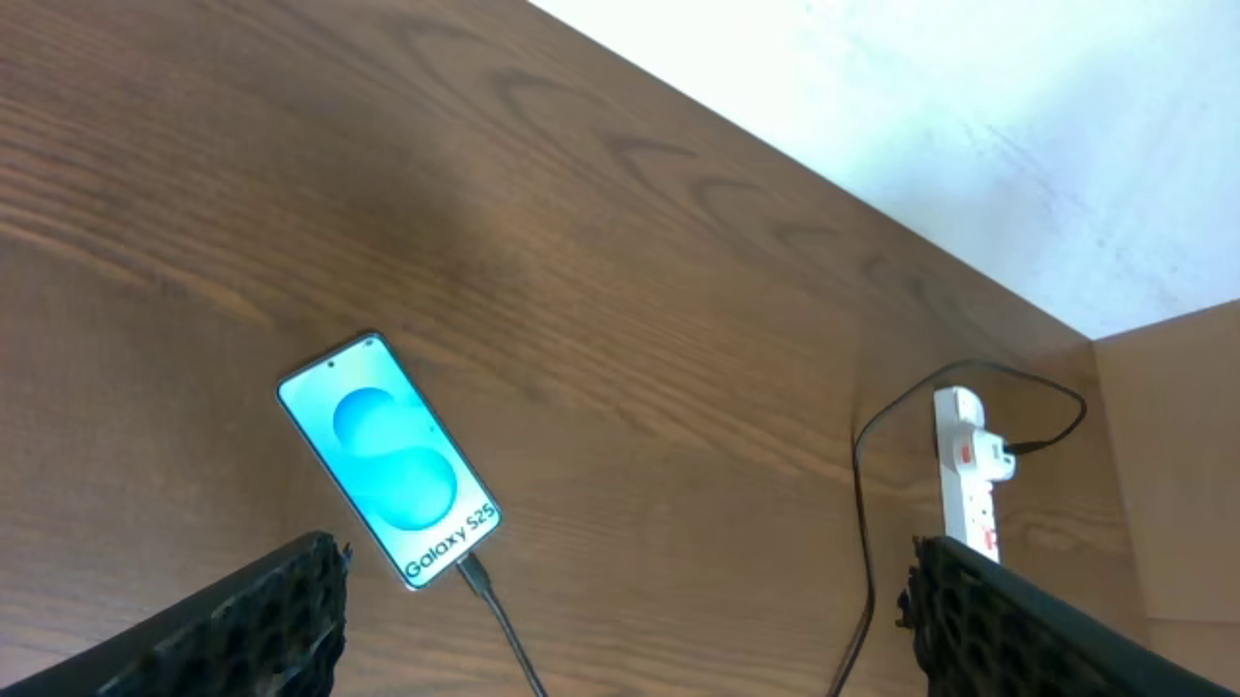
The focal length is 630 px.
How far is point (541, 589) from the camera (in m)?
0.413
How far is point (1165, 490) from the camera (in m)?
0.866
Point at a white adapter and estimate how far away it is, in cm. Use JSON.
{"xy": [975, 463], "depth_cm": 63.9}
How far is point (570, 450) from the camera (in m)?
0.452
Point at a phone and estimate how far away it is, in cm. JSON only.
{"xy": [359, 409], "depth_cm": 37.4}
